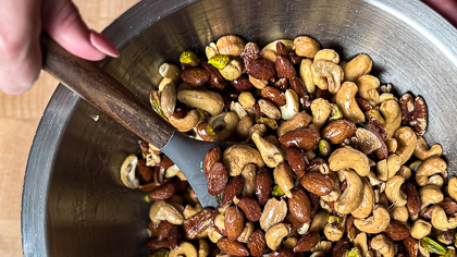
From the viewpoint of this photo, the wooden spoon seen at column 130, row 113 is 395 millimeters away.
